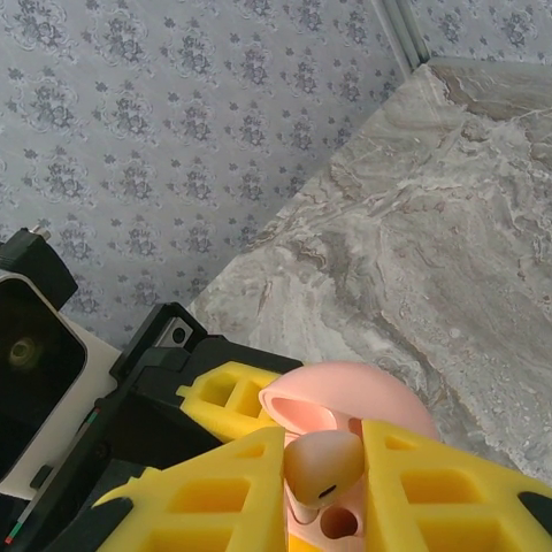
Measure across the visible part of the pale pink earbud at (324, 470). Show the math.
Physical span ≈ 1.3 cm
Opposite edges: (324, 431), (324, 505)
Span in pixels = 505 − 431 = 74 px
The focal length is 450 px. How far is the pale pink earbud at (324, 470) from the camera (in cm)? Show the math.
Depth = focal length × physical span / span in pixels = 450 × 1.3 / 74 = 7.9 cm
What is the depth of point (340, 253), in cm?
56.6
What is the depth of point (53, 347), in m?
0.12
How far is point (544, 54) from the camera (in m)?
0.58
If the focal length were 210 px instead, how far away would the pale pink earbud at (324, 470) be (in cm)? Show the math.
Depth = focal length × physical span / span in pixels = 210 × 1.3 / 74 = 3.7 cm
